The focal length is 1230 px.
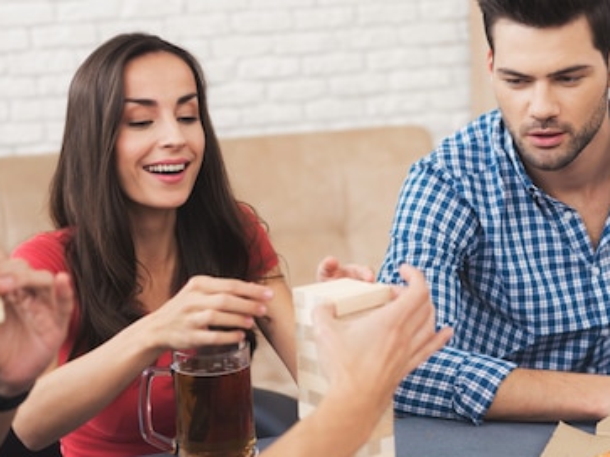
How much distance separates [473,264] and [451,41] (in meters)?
2.10

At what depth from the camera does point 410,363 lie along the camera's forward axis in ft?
4.67

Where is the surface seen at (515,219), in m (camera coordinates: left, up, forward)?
(-0.39, 0.02, 2.32)

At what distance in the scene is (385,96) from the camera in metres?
4.26

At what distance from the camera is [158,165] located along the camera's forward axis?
2172 mm

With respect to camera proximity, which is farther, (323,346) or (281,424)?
(281,424)

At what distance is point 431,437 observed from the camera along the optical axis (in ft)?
5.96

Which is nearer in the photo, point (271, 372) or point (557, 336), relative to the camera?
point (557, 336)

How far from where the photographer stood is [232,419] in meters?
1.66

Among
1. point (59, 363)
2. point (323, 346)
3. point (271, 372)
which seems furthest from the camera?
point (271, 372)

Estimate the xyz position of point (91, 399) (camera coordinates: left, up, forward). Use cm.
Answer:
(31, -25, 176)

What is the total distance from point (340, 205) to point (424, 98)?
0.67 meters

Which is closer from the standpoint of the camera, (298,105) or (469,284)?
(469,284)

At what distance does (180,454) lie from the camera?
169 centimetres

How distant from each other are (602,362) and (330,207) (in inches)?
60.8

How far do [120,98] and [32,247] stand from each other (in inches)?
12.0

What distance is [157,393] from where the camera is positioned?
2.07 meters

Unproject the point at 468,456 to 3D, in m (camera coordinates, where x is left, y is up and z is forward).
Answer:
(-0.23, -0.32, 1.73)

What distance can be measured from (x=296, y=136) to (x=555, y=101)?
5.55ft

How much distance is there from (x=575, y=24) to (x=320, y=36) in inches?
76.8

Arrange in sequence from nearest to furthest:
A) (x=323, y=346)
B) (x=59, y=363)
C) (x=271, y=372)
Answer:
1. (x=323, y=346)
2. (x=59, y=363)
3. (x=271, y=372)

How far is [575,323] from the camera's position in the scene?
232 centimetres

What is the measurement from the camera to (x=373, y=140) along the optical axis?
3951mm
